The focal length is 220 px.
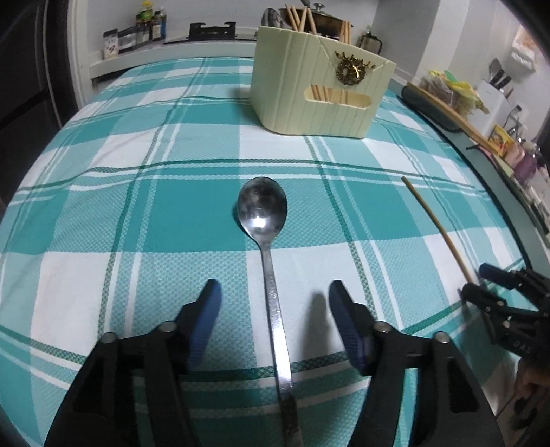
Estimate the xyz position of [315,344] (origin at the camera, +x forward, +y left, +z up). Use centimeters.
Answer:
(11.2, -2.4, -7.1)

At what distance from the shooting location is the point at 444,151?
1.175ft

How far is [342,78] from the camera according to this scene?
0.636 feet

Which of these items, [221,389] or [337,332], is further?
[337,332]

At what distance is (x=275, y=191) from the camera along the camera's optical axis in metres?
0.150

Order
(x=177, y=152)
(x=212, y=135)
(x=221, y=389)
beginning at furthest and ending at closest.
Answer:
(x=212, y=135)
(x=177, y=152)
(x=221, y=389)

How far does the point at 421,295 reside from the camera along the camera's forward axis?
0.142 m

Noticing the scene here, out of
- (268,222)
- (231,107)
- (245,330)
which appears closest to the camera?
(245,330)

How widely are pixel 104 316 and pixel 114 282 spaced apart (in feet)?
0.081

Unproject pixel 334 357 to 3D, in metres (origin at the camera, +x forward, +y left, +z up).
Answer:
(0.108, -0.036, -0.080)

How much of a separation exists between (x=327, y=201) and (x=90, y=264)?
0.654 ft

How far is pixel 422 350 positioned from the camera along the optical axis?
5.8 centimetres

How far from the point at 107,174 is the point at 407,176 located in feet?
1.154

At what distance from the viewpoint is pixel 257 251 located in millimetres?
146

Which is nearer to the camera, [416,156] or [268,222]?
[268,222]

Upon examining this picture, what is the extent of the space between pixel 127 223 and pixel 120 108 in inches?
10.68

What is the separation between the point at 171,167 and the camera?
182 mm

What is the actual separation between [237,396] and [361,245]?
138 mm

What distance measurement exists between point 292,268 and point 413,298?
4.03 inches

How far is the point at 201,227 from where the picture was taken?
0.491 ft

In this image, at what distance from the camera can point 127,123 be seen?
22.7cm

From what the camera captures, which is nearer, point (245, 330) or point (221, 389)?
point (221, 389)

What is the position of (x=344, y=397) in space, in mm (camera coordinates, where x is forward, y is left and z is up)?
(92, -41, -102)
